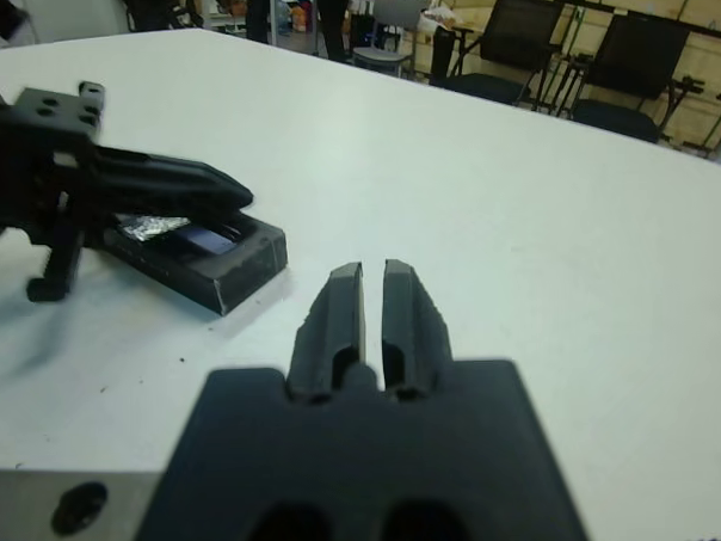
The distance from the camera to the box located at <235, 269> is 7.2 inches.
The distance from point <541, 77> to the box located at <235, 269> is 96.5 inches.
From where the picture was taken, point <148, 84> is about 19.0 inches away.
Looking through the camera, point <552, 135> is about 18.7 inches away.
